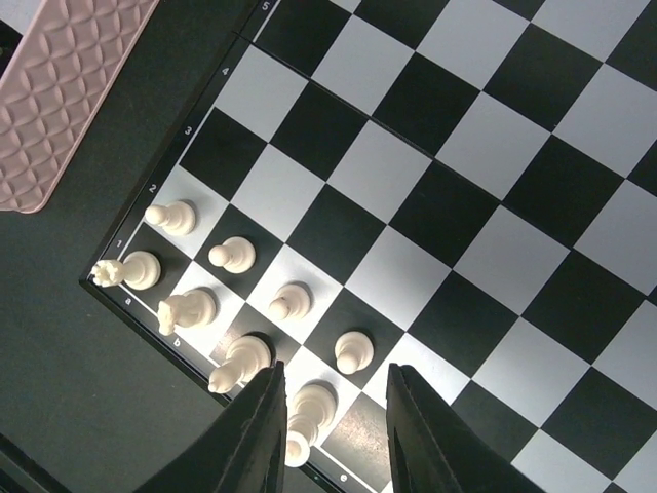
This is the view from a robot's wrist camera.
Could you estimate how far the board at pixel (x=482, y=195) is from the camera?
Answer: approximately 15.9 cm
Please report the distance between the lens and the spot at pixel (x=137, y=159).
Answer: approximately 20.5 cm
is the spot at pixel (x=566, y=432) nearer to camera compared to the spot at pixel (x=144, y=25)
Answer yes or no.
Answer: yes
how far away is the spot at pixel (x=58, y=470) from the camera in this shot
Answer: approximately 21.8 cm
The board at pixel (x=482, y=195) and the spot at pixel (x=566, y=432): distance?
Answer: approximately 9.7 cm
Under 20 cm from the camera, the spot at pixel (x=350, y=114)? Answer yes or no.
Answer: yes
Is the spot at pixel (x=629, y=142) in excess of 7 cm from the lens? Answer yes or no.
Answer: yes
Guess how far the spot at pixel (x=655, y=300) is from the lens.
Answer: approximately 14.7 cm
